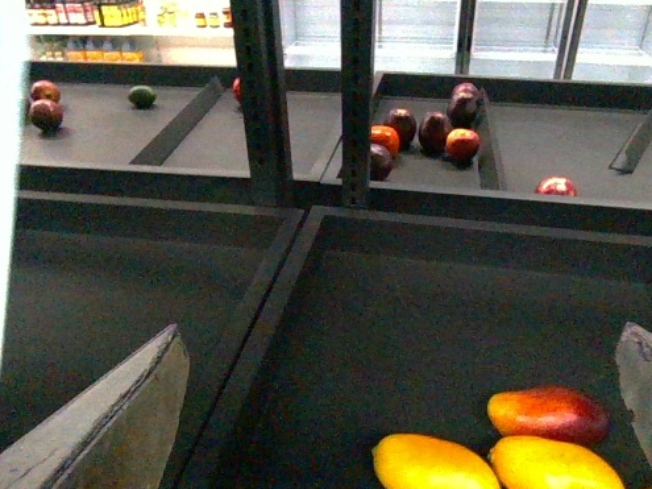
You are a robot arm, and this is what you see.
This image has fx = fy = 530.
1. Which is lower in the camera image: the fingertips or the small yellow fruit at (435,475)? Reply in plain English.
The small yellow fruit at (435,475) is lower in the camera image.
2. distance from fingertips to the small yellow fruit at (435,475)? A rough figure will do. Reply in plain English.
The gap from the gripper tips to the small yellow fruit at (435,475) is around 0.44 meters.
